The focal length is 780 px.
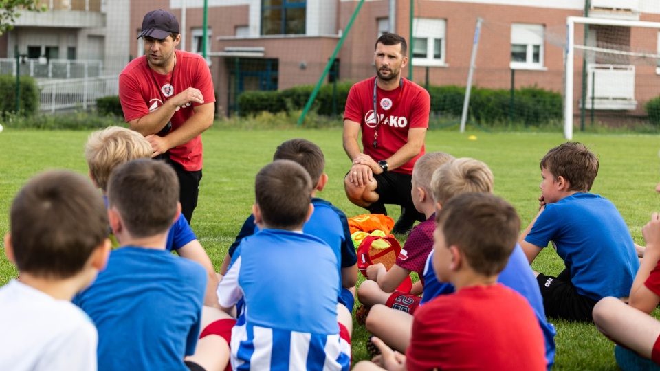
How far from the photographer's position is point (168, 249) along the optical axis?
384 cm

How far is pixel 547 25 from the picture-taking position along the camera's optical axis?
31.6m

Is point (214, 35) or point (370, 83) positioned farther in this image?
point (214, 35)

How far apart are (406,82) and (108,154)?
402cm

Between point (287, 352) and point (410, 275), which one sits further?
point (410, 275)

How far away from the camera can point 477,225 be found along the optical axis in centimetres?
250

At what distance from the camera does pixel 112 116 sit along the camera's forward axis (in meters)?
23.0

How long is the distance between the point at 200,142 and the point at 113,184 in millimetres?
3836

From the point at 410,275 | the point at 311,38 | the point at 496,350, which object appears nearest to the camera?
the point at 496,350

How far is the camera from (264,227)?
3.23 m

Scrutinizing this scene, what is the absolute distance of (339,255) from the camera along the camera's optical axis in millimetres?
3762

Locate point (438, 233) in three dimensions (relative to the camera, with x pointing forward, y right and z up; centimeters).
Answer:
(262, 36, -16)

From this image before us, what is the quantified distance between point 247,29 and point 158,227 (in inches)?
1296

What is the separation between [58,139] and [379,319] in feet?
47.7

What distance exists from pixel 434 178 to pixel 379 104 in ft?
12.7

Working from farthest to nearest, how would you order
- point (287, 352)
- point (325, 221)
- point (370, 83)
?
point (370, 83) → point (325, 221) → point (287, 352)

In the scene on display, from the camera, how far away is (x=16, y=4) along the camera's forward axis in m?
19.0

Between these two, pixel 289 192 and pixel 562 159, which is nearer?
pixel 289 192

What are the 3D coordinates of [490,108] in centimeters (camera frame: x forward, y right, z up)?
(2648, 545, 260)

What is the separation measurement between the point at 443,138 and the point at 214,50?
691 inches

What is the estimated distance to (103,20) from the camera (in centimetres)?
3800

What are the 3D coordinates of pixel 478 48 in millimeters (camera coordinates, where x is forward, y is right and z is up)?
(30844, 5855, 5420)

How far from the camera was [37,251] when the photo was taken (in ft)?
6.65
